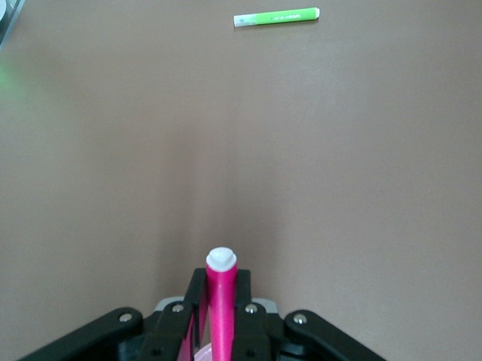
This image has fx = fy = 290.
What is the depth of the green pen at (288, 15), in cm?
44.7
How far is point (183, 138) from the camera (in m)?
0.397
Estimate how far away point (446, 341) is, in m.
0.276
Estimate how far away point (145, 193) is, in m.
0.373
